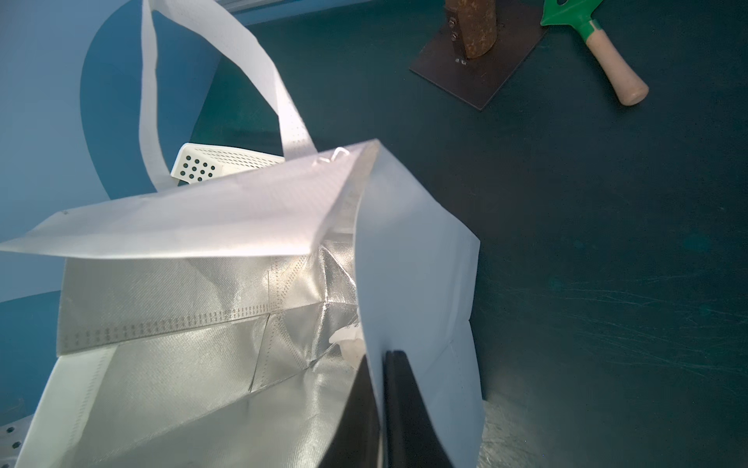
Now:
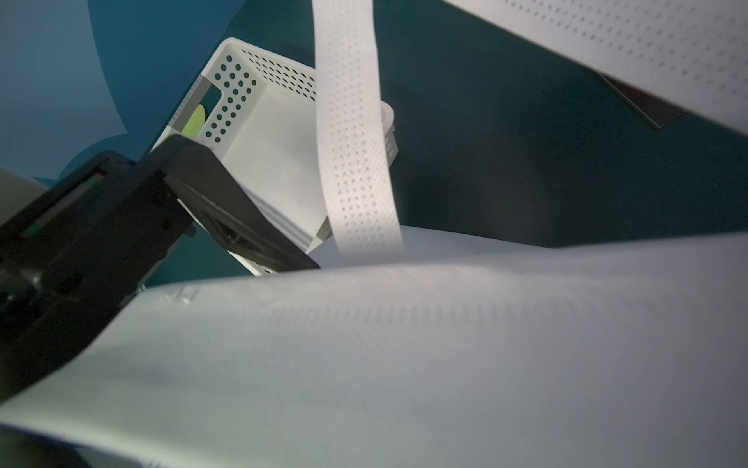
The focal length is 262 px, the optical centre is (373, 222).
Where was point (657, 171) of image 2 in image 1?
[481, 143]
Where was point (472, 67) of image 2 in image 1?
[351, 109]
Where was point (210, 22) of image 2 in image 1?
[174, 136]
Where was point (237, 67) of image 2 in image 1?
[196, 161]
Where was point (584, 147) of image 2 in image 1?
[432, 142]
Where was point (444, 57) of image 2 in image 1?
[332, 108]
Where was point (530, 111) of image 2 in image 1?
[393, 128]
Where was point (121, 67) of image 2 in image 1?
[116, 192]
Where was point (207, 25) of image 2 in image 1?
[173, 139]
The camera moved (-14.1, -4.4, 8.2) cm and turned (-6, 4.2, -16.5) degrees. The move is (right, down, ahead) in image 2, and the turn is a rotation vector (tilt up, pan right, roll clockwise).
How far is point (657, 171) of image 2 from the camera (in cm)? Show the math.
Same point in image 1: (481, 143)
Lens distortion: small
With the camera's turn undone = (481, 143) rotated by (6, -4.2, 16.5) degrees = (484, 147)
Disparity in x = 484 − 657 = -173 px
Pixels from centre = 484 − 373 = 111 px
Depth = (focal length × move right − pixels from centre × move ahead) / disparity = (262 × (-14.1) − 111 × 8.2) / (-173) = (-3694.2 − 910.2) / (-173) = -4604.4 / (-173) = 26.6 cm
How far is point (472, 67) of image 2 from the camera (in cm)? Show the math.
Same point in image 1: (351, 109)
Lens distortion: small, but non-square pixels can throw off triangulation
Depth by eye ≈ 34.3 cm
